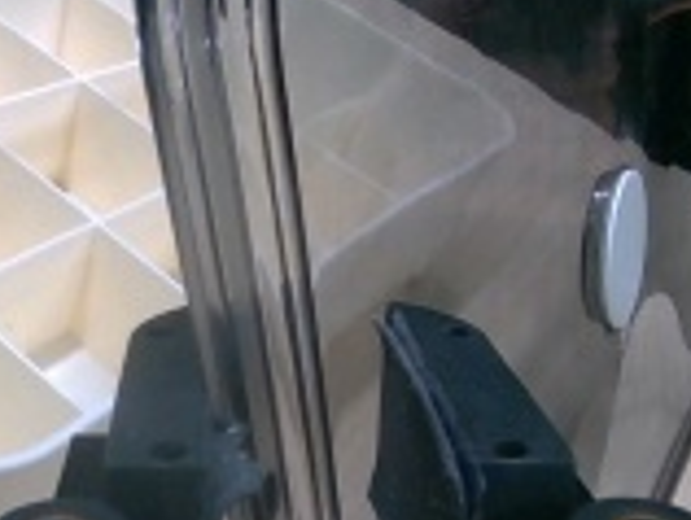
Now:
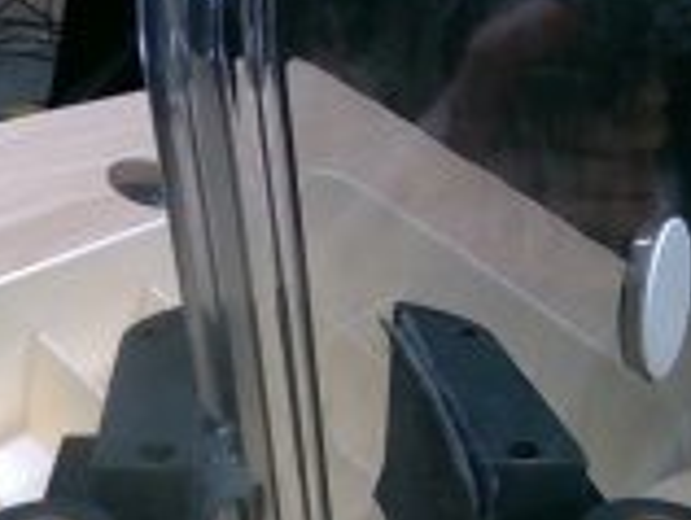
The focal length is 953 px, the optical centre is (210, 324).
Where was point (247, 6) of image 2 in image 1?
moved
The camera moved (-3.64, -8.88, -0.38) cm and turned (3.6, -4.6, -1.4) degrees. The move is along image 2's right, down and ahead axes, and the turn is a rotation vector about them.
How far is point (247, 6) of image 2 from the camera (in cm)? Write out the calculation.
Same point in image 1: it moved, so can't triangulate
Depth ≈ 8.0 cm
